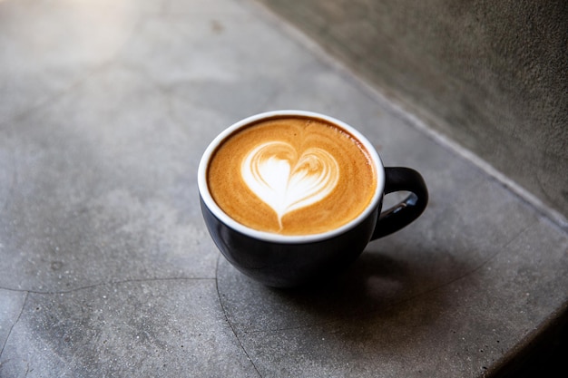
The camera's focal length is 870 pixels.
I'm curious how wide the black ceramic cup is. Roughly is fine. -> 3 inches
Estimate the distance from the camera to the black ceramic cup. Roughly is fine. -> 17 inches
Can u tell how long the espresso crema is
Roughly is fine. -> 4 inches
